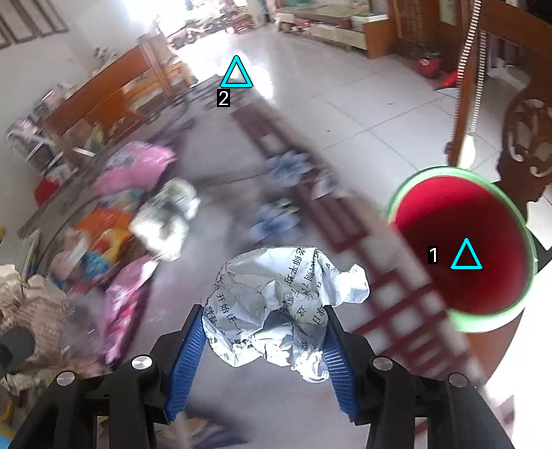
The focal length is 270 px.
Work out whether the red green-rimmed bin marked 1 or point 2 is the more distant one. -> point 2
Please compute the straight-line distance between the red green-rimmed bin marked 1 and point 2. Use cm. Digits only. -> 288.3
